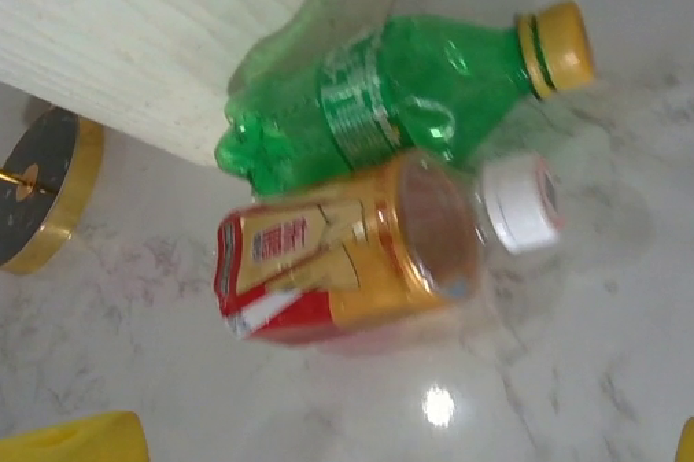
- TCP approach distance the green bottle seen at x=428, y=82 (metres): 0.128
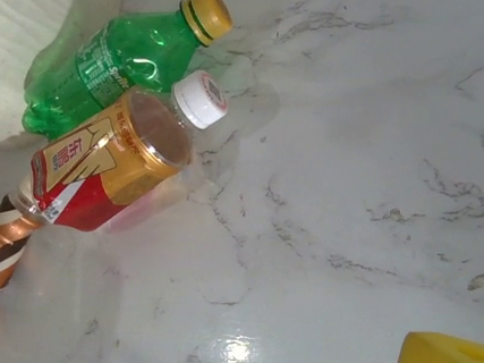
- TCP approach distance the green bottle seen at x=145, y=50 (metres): 0.213
